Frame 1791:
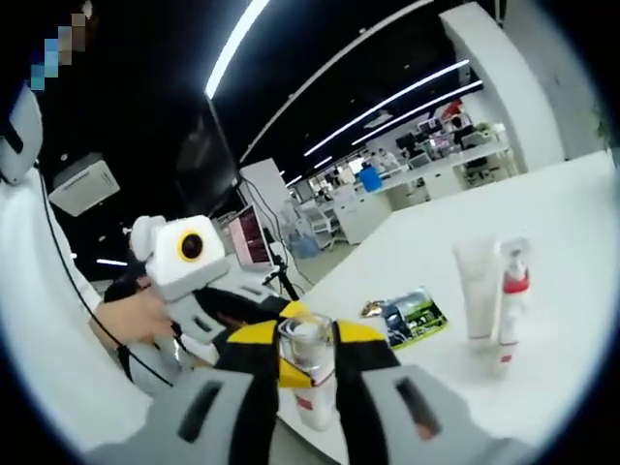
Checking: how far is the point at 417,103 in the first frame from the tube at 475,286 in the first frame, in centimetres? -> Around 604.0 cm
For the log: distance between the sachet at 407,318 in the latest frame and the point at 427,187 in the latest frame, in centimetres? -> Around 216.7 cm
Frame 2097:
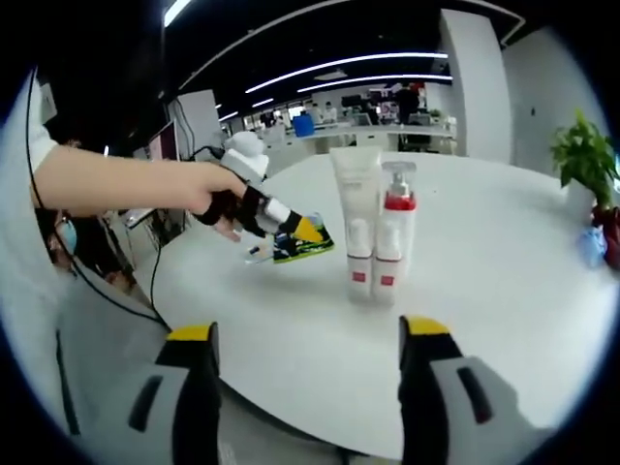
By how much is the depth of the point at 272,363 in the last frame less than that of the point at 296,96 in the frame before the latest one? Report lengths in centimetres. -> 247.3 cm
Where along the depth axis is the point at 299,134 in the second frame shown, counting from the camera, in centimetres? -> Around 282.5 cm
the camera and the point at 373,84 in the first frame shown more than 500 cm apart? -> No
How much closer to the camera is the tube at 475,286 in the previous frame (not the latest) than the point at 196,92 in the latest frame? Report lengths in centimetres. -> 322.2 cm
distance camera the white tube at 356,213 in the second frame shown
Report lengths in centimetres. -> Around 24.5 cm
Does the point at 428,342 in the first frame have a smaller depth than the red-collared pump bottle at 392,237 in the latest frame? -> No
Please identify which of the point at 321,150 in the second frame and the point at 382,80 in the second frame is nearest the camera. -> The point at 321,150 in the second frame
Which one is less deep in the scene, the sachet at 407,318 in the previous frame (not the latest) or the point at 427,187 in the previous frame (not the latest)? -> The sachet at 407,318 in the previous frame (not the latest)
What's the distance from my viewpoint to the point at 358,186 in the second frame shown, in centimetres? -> Around 22.9 cm
